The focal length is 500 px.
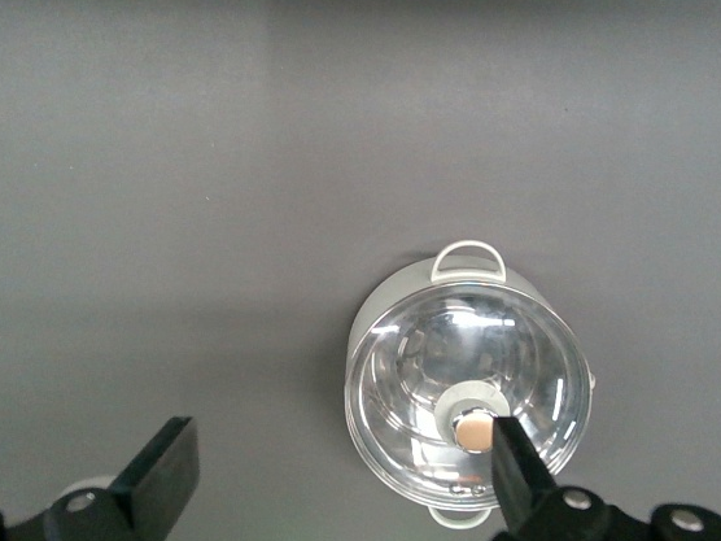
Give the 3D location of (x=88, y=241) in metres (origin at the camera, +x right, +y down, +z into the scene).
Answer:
(-0.324, -0.034, 0.599)

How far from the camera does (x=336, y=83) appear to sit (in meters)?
0.552

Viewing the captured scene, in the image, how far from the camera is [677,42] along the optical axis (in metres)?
0.530

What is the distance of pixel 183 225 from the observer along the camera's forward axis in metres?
0.591

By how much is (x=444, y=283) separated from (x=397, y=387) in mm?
154

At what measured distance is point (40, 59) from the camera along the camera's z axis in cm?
55.7

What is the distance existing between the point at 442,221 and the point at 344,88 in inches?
7.32

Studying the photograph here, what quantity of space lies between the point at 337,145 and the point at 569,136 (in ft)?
0.858

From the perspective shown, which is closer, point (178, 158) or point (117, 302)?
point (178, 158)

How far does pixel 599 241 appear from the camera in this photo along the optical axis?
578mm

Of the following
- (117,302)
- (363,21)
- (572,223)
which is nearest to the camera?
(363,21)

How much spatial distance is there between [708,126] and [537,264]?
0.241m

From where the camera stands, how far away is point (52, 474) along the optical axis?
0.665m

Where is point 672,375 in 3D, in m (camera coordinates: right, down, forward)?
(0.382, 0.129, 0.608)

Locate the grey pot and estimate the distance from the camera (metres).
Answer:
(470, 385), 0.463 metres

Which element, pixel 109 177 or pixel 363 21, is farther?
pixel 109 177

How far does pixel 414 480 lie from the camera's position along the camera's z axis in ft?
1.661

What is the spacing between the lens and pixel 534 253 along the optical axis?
58.4 cm
